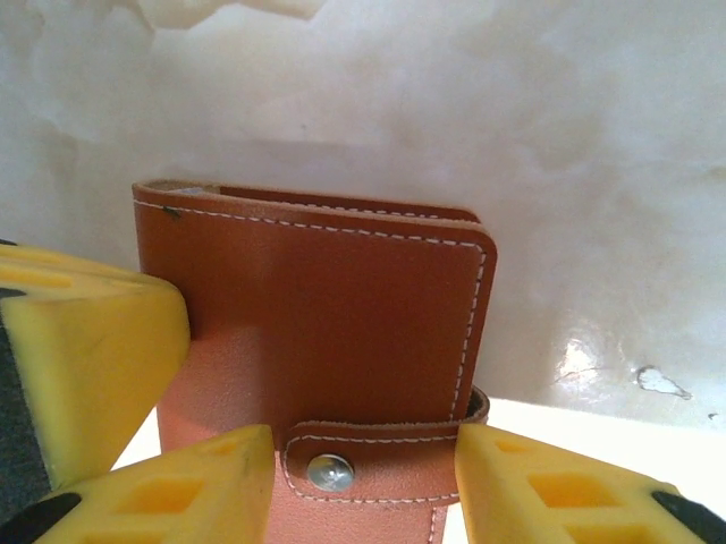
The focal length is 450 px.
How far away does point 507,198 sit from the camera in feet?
0.294

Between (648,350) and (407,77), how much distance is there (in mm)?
76

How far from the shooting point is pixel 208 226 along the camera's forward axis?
0.086m

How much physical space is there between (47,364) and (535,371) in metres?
0.093

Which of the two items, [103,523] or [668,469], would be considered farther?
[668,469]

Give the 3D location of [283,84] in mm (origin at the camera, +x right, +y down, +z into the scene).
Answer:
(-16, -40, 91)

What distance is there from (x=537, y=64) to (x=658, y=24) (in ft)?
0.065

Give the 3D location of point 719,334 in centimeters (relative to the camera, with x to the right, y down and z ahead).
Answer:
(7.3, 1.2, 9.0)

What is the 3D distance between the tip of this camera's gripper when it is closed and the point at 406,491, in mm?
13

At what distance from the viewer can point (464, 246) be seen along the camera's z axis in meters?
0.079

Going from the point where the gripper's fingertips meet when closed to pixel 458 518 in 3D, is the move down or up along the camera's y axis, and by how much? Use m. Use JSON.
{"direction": "down", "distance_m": 0.031}

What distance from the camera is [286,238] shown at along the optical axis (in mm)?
82

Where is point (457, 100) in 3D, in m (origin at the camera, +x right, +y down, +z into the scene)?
(0.018, -0.034, 0.085)

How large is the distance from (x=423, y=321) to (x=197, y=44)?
73mm

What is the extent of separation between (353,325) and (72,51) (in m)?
0.087

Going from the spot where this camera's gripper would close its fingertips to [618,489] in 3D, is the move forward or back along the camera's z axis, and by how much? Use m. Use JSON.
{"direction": "back", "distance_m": 0.030}

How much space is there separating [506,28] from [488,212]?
34mm

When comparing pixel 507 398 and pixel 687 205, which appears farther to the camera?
pixel 507 398

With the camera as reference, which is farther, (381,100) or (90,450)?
(381,100)

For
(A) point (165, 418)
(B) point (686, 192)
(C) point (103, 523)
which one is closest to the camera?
(C) point (103, 523)

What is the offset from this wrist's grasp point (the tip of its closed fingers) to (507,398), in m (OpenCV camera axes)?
(0.033, -0.007, 0.012)

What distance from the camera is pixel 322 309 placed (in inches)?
3.35

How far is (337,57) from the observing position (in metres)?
0.087

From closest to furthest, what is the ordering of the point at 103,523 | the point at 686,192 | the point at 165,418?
the point at 103,523 → the point at 686,192 → the point at 165,418

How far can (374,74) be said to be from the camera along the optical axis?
8.7cm

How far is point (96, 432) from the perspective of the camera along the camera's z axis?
6.8 cm

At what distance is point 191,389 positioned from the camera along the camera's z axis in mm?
97
